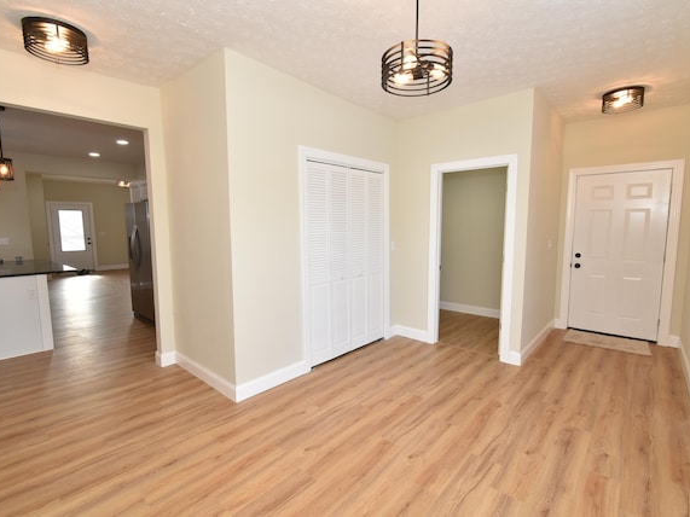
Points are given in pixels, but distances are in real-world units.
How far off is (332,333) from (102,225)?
1006cm

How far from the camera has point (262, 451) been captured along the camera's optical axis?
89.0 inches

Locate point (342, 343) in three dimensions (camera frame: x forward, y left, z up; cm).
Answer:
(376, 2, -92)

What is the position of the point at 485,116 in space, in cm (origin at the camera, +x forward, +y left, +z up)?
(351, -143, 145)

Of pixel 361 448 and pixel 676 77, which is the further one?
pixel 676 77

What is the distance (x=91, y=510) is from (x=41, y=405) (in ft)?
5.03

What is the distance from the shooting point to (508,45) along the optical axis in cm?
245

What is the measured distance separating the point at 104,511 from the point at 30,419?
4.56 ft

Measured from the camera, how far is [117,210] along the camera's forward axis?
10.9 meters

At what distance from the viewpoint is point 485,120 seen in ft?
11.5

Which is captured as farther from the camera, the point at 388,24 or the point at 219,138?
the point at 219,138

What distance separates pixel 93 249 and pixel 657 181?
12805mm

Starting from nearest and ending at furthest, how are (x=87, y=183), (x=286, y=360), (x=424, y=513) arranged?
(x=424, y=513) < (x=286, y=360) < (x=87, y=183)

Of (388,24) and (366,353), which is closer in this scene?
(388,24)

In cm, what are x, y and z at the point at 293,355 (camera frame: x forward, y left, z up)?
(325, 48, -91)

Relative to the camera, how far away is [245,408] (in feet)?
9.02

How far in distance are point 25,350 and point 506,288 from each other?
5233 mm

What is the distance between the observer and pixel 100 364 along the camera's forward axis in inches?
143

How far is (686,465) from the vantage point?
2.03 metres

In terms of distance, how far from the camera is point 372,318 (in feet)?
13.6

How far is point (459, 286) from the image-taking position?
5728 millimetres

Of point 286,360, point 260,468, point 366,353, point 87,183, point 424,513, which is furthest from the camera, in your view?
point 87,183

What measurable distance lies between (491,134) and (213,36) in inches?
104
